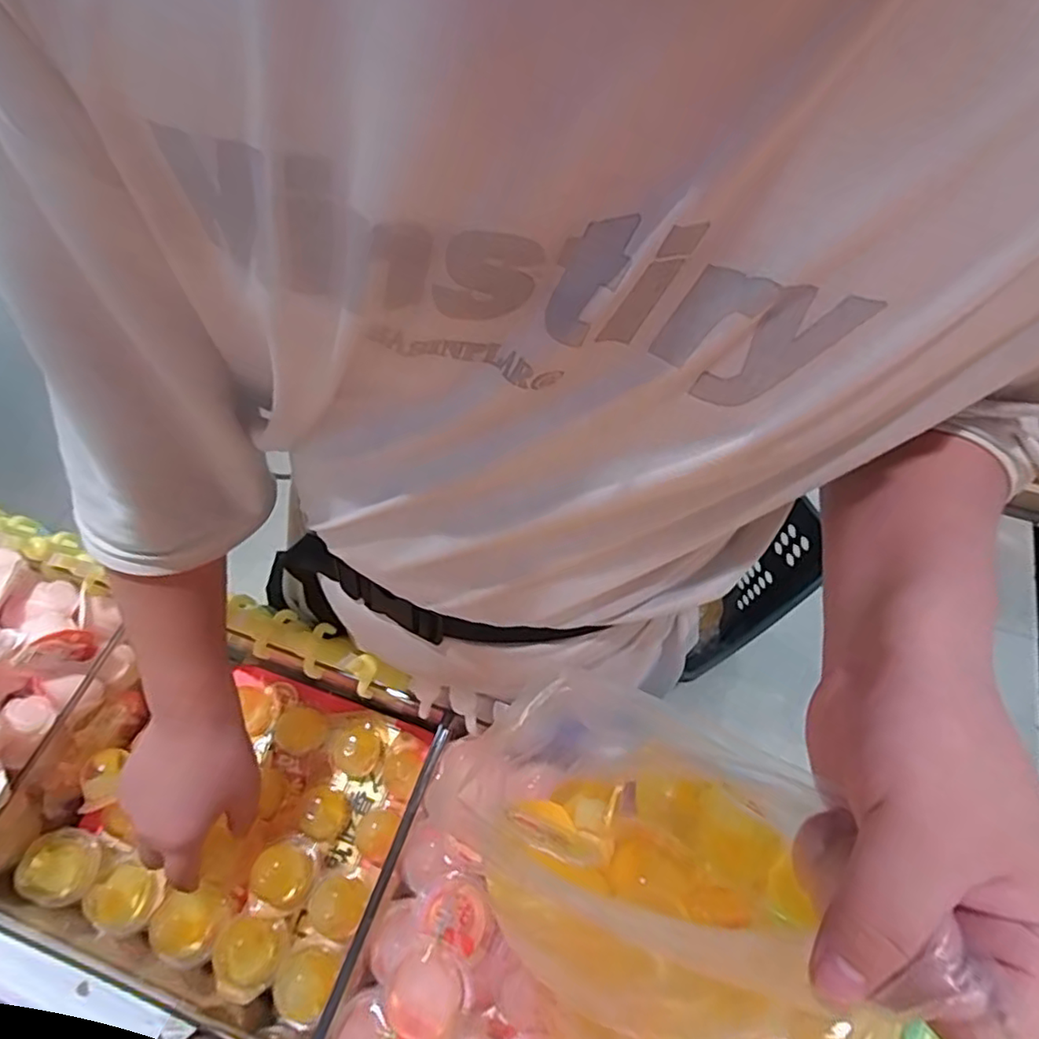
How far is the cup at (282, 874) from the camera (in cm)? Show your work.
Opposite edges: (300, 839), (267, 905)
Real span ≈ 5.9 cm
Span in pixels = √((300 − 267)² + (905 − 839)²) = 74 px
Focal length ≈ 610 px
Distance = focal length × real span ÷ span in pixels = 610 × 5.9 ÷ 74 = 48.6 cm
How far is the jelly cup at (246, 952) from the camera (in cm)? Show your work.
Opposite edges: (270, 917), (230, 1003)
Real span ≈ 7.1 cm
Span in pixels = √((270 − 230)² + (1003 − 917)²) = 95 px
Distance = focal length × real span ÷ span in pixels = 610 × 7.1 ÷ 95 = 45.6 cm
